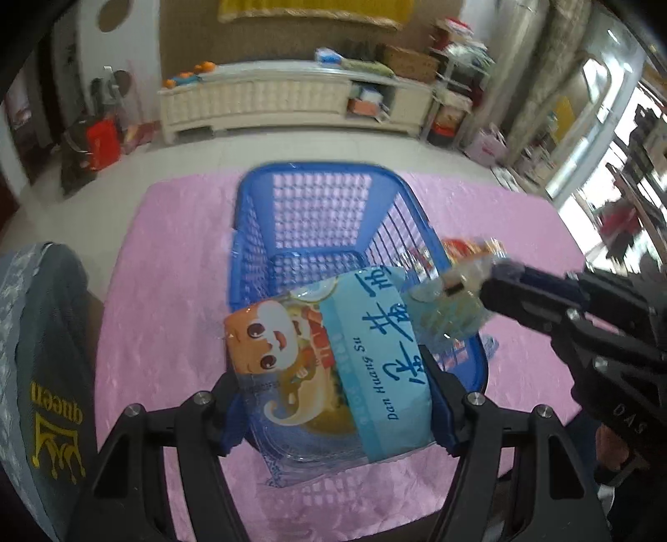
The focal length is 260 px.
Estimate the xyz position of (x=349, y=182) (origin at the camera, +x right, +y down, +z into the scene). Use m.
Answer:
(0.013, -0.111, 0.276)

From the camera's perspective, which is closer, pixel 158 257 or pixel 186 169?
pixel 158 257

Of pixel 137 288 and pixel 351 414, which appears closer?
pixel 351 414

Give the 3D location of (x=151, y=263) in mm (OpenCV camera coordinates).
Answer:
(-285, -25, 314)

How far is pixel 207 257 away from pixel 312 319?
301mm

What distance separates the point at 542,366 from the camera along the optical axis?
0.32 m

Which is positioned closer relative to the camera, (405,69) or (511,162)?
(405,69)

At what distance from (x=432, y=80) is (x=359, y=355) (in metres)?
1.85

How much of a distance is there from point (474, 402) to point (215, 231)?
15.54 inches

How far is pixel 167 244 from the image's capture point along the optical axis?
0.34 metres

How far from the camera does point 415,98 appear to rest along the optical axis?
129.0 centimetres

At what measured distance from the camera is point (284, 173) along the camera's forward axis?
0.824 feet

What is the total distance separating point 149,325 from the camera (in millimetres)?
267

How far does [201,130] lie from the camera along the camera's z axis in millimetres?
1265

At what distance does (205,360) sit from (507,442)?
298mm

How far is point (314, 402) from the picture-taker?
3.50 inches

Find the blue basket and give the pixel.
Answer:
(259,234)

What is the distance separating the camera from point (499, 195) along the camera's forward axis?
569 millimetres
